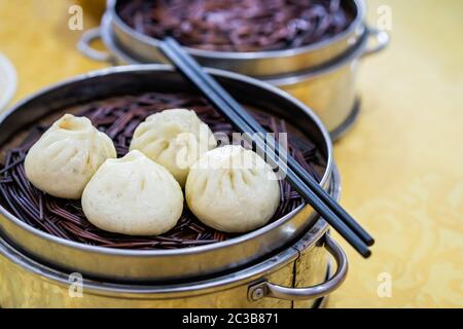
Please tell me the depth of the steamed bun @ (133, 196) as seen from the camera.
19.0in.
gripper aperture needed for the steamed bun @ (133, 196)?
2.1in.
